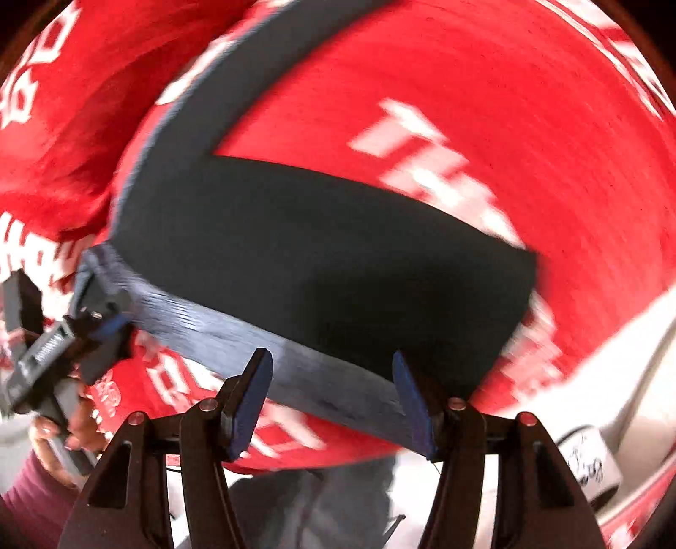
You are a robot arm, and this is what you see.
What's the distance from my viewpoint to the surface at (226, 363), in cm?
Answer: approximately 18.0 cm
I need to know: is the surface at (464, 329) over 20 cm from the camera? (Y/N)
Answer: N
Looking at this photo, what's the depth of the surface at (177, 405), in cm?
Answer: approximately 23.6 cm
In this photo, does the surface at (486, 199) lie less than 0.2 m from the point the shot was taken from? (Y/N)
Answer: Y
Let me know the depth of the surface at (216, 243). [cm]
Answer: approximately 17.1 cm
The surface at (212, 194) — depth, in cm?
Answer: approximately 17.3 cm
